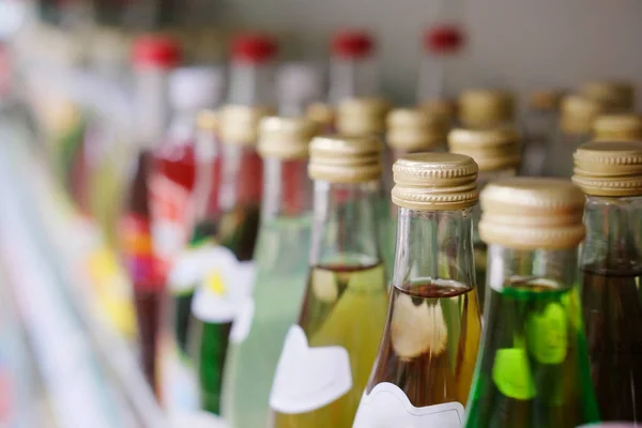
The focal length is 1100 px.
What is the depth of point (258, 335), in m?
0.440
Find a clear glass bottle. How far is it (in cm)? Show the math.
Pixel: (137, 193)
Edges: (150, 35), (150, 382)
Apparent span = 382 - 35 = 347 px
Real span ≈ 21.1 cm
Distance from the camera = focal length × real span / apparent span = 1100 × 21.1 / 347 = 66.9 cm
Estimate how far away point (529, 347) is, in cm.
31.9
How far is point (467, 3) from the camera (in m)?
0.628
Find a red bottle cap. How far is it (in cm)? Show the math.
Pixel: (155, 51)
Edges: (133, 49), (180, 54)
Apparent span = √((180 - 133)² + (54 - 49)²) = 47 px
Real span ≈ 2.7 cm
Distance from the camera = focal length × real span / apparent span = 1100 × 2.7 / 47 = 63.2 cm
